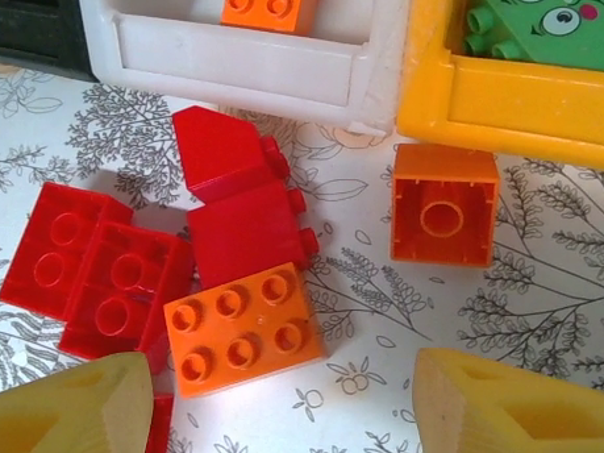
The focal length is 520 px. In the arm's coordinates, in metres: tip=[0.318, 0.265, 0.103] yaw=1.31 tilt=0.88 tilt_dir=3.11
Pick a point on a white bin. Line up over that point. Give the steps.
White bin: pixel (233, 46)
Where the gripper would land: (348, 385)
Error right in the picture ≈ -0.026 m
Error up in the picture ≈ 0.109 m
Picture right, in the arm's axes = (cos(yaw), sin(yaw)) = (cos(1.31), sin(1.31)) = (0.258, 0.966)
Picture up, in the arm's axes = (-sin(yaw), cos(yaw)) = (-0.966, 0.258)
Move = error right × picture right + error up × picture up = -0.026 × (0.258, 0.966) + 0.109 × (-0.966, 0.258) = (-0.112, 0.003) m
Goal = tip + move = (0.318, 0.265) + (-0.112, 0.003) = (0.206, 0.268) m
Distance to move = √((-0.112)² + 0.003²) = 0.112 m
Lined up before the move (within 0.02 m)? 0.112 ≥ 0.02, so no
